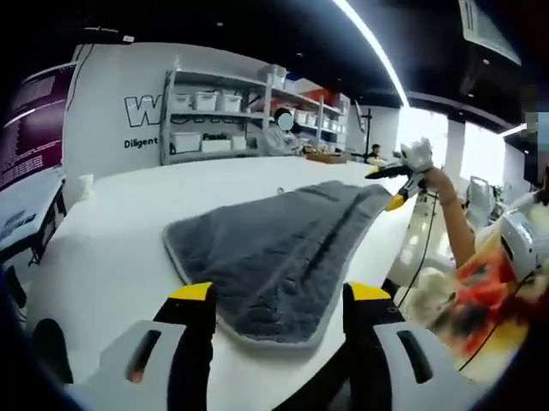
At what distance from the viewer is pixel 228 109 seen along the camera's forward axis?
2183 mm

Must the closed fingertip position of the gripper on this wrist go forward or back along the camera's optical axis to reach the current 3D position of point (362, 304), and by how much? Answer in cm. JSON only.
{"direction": "back", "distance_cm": 4.3}

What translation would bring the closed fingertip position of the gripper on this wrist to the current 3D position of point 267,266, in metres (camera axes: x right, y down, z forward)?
(-0.011, 0.030, 0.106)

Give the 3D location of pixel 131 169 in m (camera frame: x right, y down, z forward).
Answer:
(-2.090, -0.510, 1.947)

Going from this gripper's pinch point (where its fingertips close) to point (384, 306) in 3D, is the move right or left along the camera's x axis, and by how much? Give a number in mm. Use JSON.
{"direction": "right", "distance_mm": 61}

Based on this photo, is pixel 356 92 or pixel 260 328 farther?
pixel 356 92

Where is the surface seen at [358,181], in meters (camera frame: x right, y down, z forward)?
(0.391, -0.115, 0.823)

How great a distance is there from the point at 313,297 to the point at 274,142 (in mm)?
1856

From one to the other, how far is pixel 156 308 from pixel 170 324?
130 mm

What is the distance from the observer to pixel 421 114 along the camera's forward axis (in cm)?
372.6

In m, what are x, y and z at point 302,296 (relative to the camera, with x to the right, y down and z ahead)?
(0.028, 0.103, 0.187)

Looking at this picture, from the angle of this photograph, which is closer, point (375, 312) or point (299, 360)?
point (375, 312)

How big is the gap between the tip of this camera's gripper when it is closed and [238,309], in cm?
7.7

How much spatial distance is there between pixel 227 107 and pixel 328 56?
7.897ft

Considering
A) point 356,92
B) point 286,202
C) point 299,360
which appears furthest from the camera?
point 356,92

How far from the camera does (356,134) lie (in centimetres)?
516.9

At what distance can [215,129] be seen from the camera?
274.8 centimetres

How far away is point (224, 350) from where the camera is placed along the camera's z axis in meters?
0.12

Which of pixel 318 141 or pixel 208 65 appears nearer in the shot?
pixel 208 65

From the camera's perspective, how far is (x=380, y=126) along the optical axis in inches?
191.14

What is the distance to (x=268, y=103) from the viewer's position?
8.312 ft

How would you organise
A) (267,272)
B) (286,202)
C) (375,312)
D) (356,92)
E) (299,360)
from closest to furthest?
1. (375,312)
2. (299,360)
3. (267,272)
4. (286,202)
5. (356,92)

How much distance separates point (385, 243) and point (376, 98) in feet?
19.95

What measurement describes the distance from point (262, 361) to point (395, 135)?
6274 mm

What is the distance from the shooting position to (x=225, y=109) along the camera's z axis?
2.14 metres

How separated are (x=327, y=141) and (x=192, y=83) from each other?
3510 mm

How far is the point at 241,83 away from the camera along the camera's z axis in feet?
7.70
